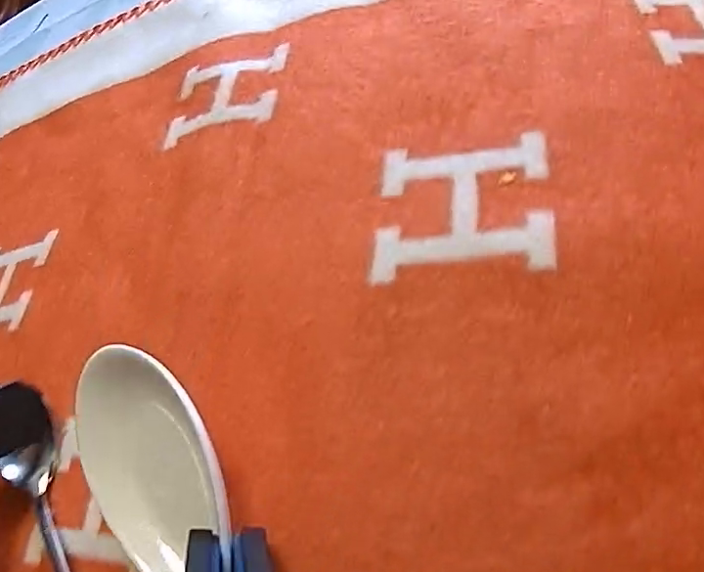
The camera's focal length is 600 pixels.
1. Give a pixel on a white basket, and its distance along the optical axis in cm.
not found
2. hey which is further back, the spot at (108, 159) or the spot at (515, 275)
the spot at (108, 159)
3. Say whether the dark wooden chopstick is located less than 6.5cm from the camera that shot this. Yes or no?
not in frame
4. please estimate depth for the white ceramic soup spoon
approximately 12.5cm
